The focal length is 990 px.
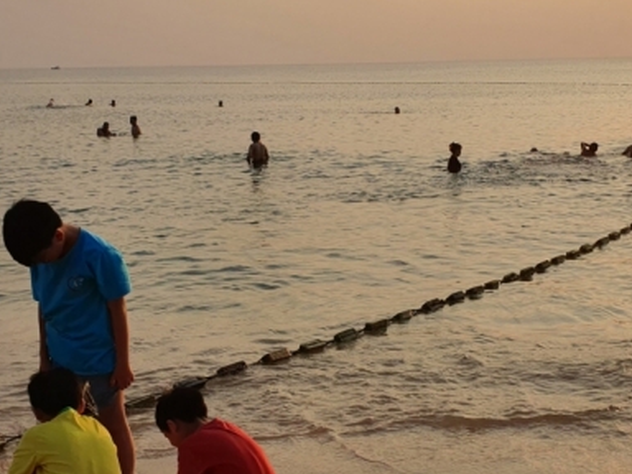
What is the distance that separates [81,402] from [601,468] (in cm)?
319

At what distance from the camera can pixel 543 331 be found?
9408 mm

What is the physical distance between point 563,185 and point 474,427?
16190 millimetres

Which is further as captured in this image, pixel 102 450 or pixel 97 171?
pixel 97 171

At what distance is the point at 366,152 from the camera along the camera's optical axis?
31680 millimetres

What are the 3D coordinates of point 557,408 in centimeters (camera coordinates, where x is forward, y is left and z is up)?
(713, -176, -126)

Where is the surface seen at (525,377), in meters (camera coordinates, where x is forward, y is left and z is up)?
(7.93, -1.70, -1.14)

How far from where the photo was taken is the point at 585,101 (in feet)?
209

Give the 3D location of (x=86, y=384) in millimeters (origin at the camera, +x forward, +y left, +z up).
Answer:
(5023, 1179, -757)

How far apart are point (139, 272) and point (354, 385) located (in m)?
6.07

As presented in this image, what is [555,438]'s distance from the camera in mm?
6548

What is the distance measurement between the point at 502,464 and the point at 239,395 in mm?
2396

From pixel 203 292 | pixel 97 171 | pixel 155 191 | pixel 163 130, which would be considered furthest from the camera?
pixel 163 130

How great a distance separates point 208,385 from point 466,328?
2.92m

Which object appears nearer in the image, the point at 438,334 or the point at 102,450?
the point at 102,450

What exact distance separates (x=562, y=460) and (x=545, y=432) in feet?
1.78

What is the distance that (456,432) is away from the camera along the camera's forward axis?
6.75m

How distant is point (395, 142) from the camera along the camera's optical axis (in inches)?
1386

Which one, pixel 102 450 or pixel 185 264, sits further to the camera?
pixel 185 264

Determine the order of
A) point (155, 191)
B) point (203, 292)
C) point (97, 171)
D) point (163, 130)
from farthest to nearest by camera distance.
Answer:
point (163, 130) > point (97, 171) > point (155, 191) > point (203, 292)

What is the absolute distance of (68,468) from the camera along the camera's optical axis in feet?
14.8

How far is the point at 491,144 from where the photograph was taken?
3401 cm

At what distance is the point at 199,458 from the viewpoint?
467cm
